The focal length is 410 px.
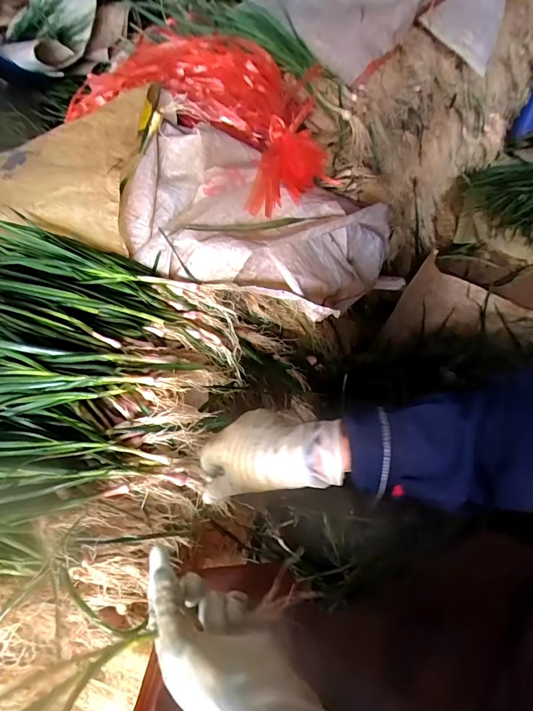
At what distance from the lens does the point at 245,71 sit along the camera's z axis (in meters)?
0.655

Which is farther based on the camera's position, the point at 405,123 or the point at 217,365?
the point at 405,123

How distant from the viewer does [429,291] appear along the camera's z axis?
1.117 metres

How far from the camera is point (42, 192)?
583mm

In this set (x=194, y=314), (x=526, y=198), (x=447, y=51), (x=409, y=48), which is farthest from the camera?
(x=526, y=198)

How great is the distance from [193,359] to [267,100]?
0.422 meters

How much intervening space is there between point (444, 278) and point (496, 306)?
0.516 ft

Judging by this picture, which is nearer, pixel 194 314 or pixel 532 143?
pixel 194 314

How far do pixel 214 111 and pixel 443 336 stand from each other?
75.5 cm

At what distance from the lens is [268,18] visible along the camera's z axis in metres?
0.750

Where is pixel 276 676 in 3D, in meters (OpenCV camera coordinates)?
(0.007, 0.207, 0.263)

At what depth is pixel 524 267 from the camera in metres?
1.229

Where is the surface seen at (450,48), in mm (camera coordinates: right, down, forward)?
(465, -778, 1030)

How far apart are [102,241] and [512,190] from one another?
1.388m

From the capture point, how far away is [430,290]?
111.8 cm

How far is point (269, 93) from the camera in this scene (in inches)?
24.34

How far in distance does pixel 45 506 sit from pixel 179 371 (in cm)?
20.1

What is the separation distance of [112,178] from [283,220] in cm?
23.0

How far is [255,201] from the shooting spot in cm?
57.0

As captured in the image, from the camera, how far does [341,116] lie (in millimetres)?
726

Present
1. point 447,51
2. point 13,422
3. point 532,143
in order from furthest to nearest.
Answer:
1. point 532,143
2. point 447,51
3. point 13,422

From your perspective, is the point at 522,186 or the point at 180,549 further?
the point at 522,186

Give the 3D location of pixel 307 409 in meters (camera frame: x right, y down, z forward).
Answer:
(0.063, 0.084, 0.630)
